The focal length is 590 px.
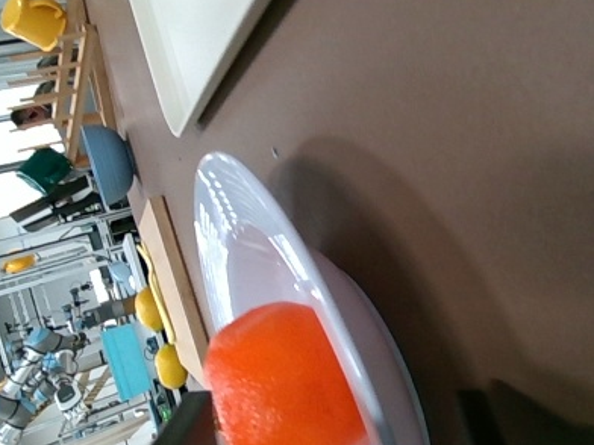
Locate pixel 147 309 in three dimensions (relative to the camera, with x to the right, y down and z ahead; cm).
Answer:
(-25.6, 15.1, 107.2)

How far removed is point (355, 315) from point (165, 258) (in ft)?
2.010

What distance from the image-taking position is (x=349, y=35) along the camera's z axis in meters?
0.181

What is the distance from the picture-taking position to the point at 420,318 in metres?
0.186

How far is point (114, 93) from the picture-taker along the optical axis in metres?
0.949

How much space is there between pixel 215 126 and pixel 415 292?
0.716 ft

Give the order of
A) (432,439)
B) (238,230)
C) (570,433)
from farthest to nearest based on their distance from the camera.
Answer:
(238,230), (432,439), (570,433)

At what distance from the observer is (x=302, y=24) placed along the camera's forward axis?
209 millimetres

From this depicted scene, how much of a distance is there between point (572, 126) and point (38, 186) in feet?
3.684

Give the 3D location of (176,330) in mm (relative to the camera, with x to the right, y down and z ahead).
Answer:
(-172, 158, 892)

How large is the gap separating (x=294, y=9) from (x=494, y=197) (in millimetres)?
113

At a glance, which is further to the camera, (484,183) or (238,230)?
(238,230)

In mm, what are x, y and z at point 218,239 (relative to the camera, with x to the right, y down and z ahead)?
(-36, 8, 287)

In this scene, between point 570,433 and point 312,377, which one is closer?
point 570,433

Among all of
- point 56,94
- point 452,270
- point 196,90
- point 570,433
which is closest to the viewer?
point 570,433

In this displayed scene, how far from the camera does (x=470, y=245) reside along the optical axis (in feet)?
0.500

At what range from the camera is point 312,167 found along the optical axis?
0.780ft

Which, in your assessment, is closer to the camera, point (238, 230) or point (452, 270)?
point (452, 270)

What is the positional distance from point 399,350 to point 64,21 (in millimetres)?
985

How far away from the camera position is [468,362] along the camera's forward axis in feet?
0.547

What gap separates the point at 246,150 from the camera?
1.054 feet

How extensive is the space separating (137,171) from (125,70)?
9.53 inches

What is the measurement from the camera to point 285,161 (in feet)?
0.869
